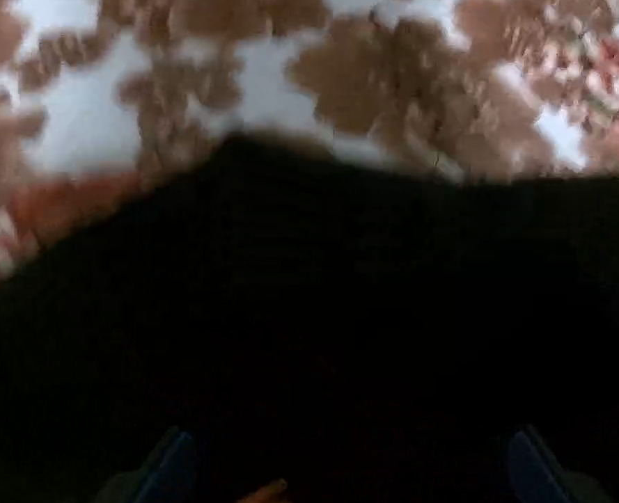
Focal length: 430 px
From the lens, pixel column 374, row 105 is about 287 mm away.
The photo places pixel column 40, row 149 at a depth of 217 mm.
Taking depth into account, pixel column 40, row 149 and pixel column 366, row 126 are 206 mm apart.
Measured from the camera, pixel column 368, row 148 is 262 mm away.
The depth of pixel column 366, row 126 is 273 mm.
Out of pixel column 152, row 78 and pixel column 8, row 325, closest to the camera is pixel column 8, row 325.
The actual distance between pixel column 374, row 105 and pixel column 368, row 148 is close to 47 mm.
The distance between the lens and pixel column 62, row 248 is 170 mm.
